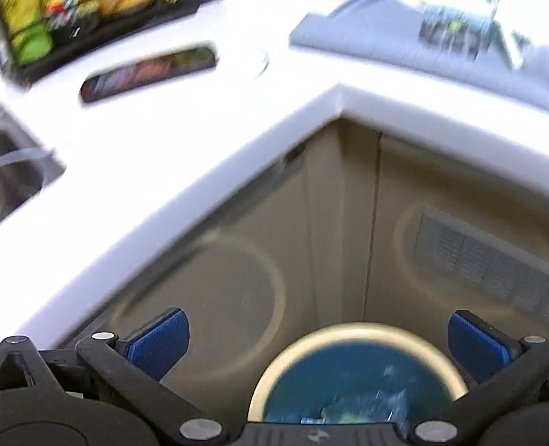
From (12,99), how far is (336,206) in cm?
49.4

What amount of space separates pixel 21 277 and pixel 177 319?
0.175 metres

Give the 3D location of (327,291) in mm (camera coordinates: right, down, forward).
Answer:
(77, 101, 585)

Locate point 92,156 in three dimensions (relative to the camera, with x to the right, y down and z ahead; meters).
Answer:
(-0.160, -0.057, 0.324)

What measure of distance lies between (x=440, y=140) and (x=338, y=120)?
0.394ft

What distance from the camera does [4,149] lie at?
1.355 ft

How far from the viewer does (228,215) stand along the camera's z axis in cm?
33.9

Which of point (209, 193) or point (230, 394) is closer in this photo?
point (209, 193)

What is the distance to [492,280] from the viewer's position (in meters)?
0.403

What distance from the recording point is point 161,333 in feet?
0.396

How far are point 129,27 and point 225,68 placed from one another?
11.11 inches

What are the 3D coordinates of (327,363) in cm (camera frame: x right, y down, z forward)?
(7.5, 20.8, 56.4)

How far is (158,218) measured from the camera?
0.882 ft

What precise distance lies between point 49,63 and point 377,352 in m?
0.644

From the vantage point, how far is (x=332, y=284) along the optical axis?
58.7 centimetres

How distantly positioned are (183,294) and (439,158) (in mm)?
267

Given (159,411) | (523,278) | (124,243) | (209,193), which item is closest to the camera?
(159,411)

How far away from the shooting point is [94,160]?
0.318 metres

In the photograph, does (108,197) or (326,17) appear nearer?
(108,197)

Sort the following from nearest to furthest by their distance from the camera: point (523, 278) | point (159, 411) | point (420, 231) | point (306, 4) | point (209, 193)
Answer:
point (159, 411), point (209, 193), point (523, 278), point (420, 231), point (306, 4)

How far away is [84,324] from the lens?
0.252 metres

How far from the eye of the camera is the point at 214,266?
0.354m

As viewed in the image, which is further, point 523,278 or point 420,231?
point 420,231
